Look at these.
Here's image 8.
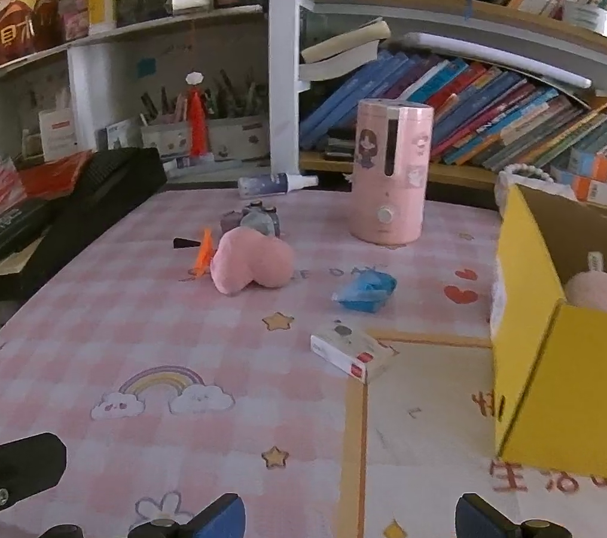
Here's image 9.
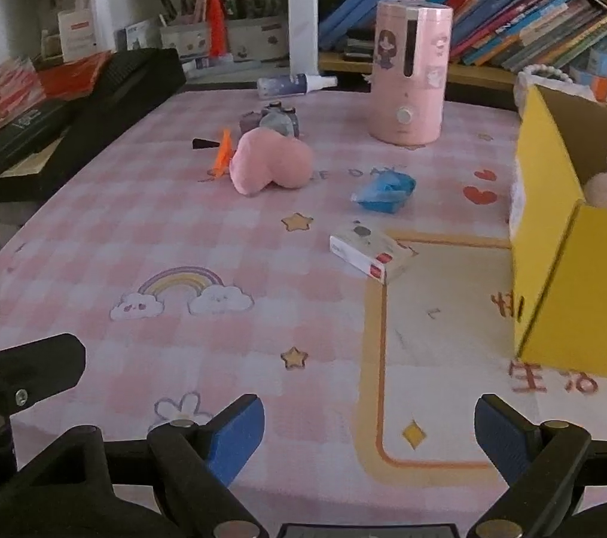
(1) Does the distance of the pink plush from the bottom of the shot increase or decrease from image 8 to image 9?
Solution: increase
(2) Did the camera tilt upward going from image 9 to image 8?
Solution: yes
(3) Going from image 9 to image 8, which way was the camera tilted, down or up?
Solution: up
